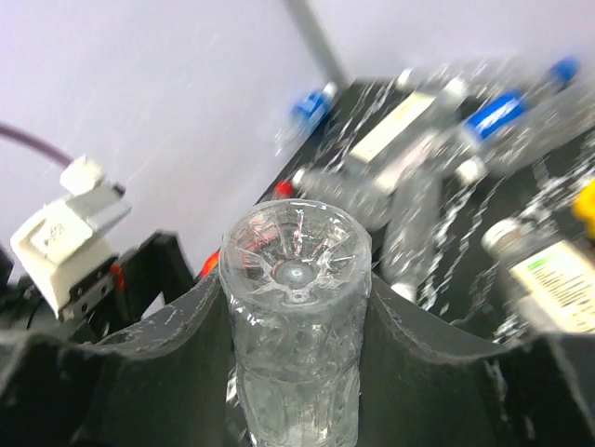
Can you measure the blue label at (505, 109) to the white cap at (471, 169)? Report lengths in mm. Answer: 101
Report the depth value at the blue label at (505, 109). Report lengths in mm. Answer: 509
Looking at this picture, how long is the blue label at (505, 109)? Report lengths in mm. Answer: 79
